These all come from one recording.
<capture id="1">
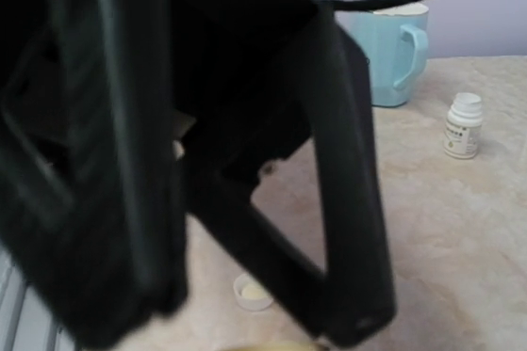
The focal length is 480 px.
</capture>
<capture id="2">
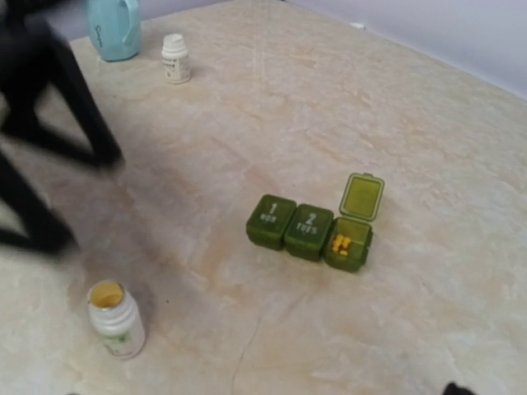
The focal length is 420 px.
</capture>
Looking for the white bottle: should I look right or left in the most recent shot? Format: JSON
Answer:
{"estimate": "left"}
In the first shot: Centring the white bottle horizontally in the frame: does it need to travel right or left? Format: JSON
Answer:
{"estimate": "left"}
